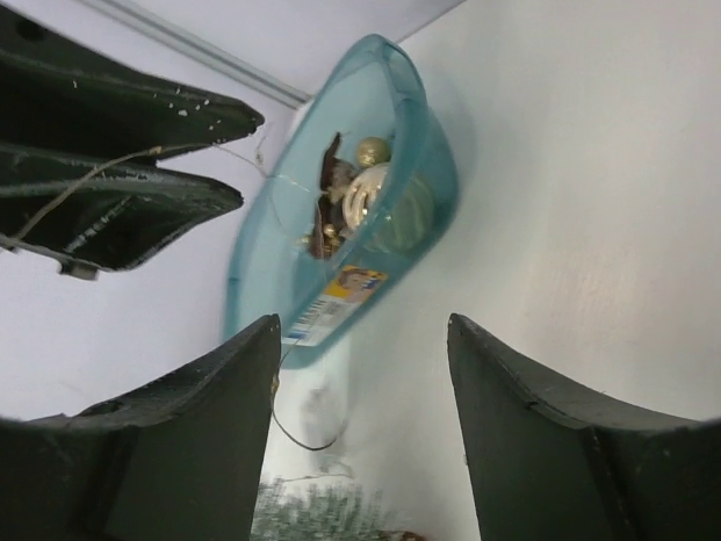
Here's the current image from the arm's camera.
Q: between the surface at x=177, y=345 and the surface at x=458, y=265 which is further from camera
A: Comparing the surface at x=177, y=345 with the surface at x=458, y=265, the object at greater depth is the surface at x=177, y=345.
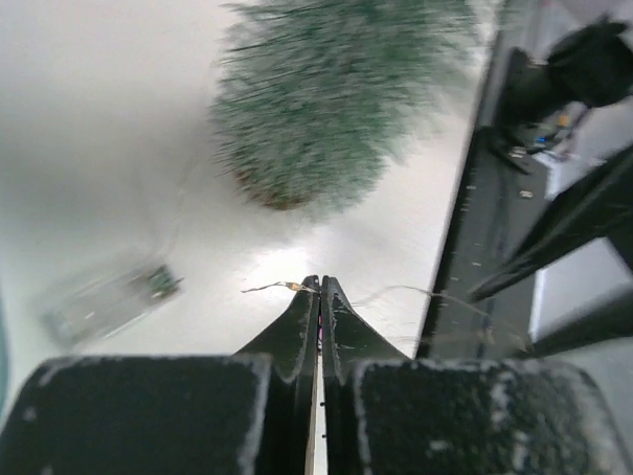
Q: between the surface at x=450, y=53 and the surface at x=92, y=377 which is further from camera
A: Comparing the surface at x=450, y=53 with the surface at x=92, y=377, the object at greater depth is the surface at x=450, y=53.
